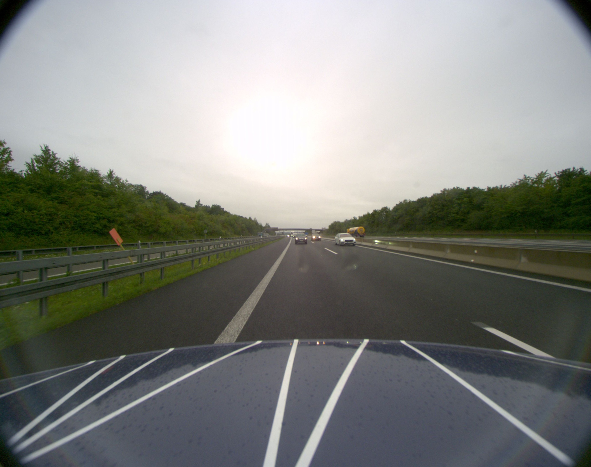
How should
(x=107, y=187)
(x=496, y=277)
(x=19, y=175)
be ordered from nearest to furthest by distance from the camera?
(x=496, y=277) → (x=19, y=175) → (x=107, y=187)

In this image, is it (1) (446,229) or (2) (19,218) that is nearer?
(2) (19,218)

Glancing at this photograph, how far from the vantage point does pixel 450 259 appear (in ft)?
34.3

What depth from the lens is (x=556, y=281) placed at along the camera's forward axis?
609 centimetres

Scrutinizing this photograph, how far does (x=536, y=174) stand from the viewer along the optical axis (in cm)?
3881

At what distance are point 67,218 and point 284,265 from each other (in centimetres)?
2319

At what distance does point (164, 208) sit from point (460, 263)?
141ft

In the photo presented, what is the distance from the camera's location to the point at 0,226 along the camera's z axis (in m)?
15.6

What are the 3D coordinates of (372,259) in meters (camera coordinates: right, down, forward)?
(4.54, 1.40, 12.37)

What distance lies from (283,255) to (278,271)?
697cm

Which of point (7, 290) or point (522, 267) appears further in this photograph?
point (522, 267)

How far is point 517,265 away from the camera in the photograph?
24.2 feet

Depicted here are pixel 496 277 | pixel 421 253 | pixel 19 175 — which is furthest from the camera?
pixel 19 175

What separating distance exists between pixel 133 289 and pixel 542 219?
57.1m

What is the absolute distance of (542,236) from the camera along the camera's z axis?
3421 centimetres

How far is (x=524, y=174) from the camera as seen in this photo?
3946 centimetres

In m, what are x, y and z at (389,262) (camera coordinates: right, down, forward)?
(4.92, 1.40, 11.00)

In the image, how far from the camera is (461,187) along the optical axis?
56.2m

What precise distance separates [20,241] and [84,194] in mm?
8545

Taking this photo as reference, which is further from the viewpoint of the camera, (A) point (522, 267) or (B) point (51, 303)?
(A) point (522, 267)

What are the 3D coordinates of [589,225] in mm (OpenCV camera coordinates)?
(42712, -1558, 30229)

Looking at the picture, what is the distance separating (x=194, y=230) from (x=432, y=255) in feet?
149

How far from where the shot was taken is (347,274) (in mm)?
8269
